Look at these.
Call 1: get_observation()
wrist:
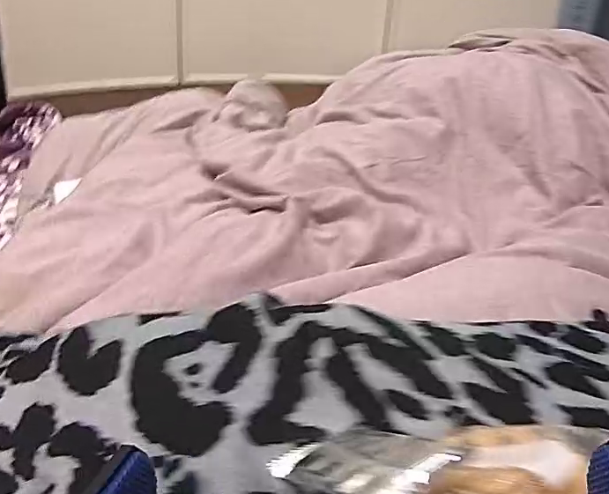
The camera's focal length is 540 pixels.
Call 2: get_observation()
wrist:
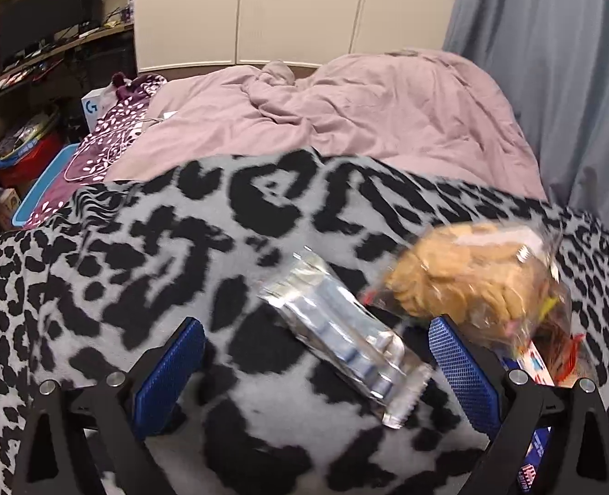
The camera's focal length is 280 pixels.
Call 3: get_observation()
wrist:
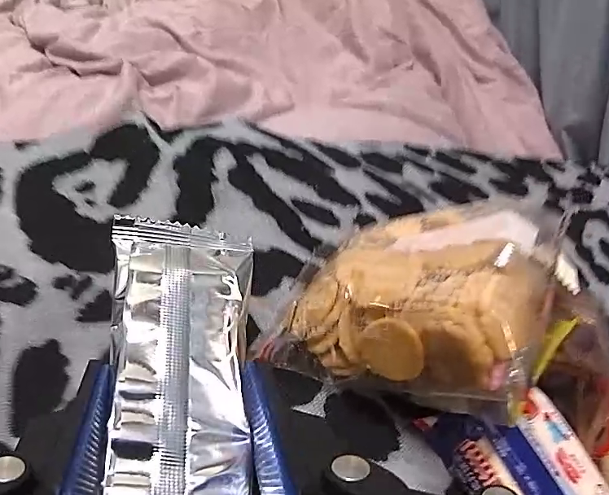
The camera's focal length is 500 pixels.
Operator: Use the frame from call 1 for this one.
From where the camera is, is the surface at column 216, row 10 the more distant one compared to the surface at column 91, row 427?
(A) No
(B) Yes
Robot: B
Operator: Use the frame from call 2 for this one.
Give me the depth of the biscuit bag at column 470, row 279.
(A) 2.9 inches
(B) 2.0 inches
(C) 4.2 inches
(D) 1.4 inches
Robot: C
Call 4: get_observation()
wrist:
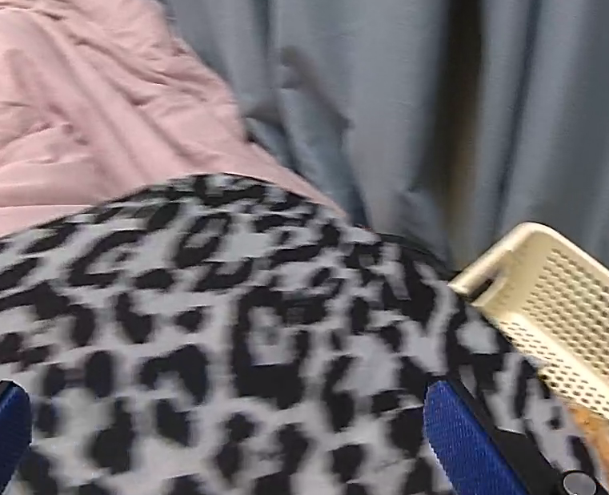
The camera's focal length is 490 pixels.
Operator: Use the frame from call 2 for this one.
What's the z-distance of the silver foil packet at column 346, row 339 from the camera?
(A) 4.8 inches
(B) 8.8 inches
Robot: A
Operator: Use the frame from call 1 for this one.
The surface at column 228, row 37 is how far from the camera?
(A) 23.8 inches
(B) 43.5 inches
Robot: B
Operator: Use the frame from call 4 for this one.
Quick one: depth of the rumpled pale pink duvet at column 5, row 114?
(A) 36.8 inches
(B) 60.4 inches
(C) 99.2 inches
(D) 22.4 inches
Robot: D
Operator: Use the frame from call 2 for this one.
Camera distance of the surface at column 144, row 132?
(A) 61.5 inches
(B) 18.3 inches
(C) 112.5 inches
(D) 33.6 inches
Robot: B
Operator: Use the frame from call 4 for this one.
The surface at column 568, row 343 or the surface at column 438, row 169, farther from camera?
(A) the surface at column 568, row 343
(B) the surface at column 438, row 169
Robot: B
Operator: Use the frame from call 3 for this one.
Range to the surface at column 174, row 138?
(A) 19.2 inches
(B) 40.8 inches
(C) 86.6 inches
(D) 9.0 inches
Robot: D
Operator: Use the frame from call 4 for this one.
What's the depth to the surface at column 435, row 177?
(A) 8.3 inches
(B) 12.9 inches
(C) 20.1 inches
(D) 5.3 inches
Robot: C
